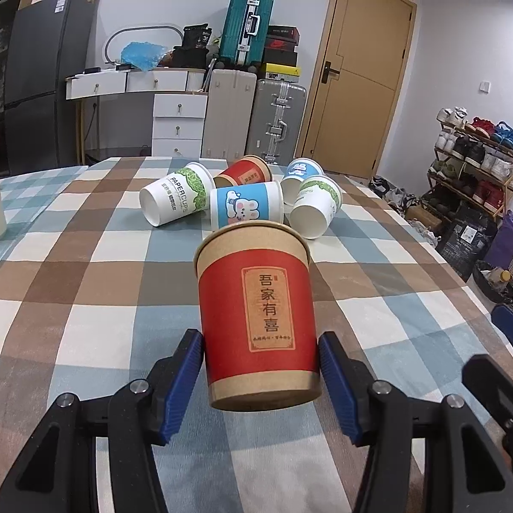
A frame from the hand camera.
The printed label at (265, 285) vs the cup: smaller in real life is the printed label.
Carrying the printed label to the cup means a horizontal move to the left in the frame.
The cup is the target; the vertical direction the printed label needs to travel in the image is up.
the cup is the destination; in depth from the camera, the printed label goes farther
